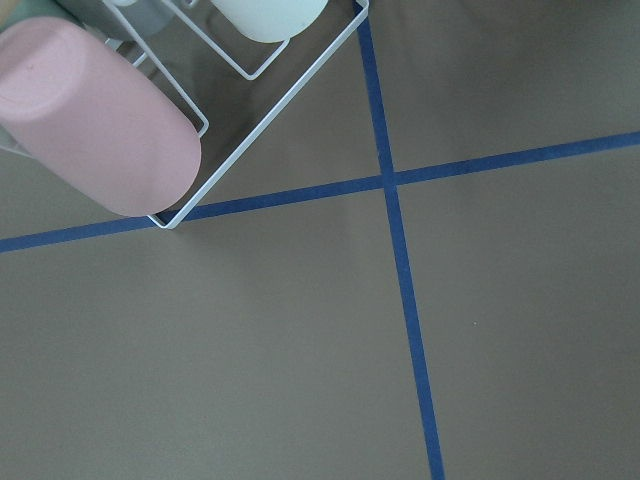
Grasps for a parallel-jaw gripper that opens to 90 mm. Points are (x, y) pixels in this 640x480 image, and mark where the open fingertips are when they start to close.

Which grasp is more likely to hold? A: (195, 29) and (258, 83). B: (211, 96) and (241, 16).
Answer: A

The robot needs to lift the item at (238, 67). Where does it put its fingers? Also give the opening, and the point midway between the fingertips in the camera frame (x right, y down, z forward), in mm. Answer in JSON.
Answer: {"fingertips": [[187, 30], [253, 74]], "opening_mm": 61, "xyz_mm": [-75, -143, 349]}

